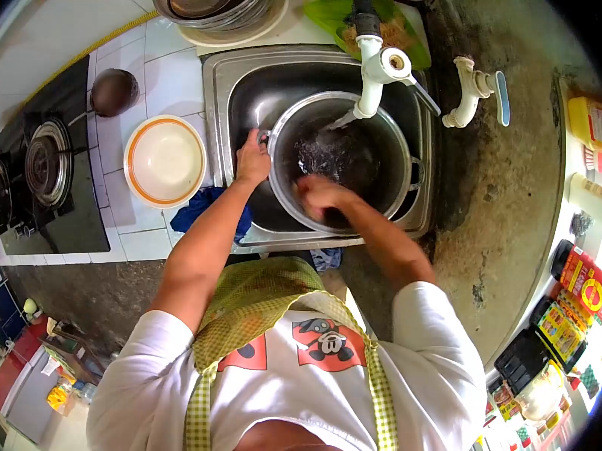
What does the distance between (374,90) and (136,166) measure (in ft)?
1.466

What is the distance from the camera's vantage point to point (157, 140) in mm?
362

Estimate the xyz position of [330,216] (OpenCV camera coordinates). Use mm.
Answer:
(71, -22, 552)

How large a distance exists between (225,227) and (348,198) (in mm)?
230

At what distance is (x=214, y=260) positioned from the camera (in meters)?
0.310

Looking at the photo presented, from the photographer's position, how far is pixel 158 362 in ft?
0.526

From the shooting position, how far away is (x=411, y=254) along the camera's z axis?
333 mm

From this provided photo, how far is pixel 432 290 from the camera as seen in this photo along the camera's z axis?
0.870ft

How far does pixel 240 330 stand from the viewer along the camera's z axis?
0.717 feet

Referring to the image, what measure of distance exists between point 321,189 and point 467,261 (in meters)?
0.351

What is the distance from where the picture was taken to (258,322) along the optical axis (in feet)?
0.767

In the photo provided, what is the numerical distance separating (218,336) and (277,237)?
28.8cm

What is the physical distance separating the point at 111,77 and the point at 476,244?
78.7cm

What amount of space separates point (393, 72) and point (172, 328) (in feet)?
1.045

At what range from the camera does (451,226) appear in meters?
0.454

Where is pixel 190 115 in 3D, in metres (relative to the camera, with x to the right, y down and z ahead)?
(-0.214, -0.223, 0.382)

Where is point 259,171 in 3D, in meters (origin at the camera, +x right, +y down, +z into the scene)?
(-0.076, -0.101, 0.415)

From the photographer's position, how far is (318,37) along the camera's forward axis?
0.342 m
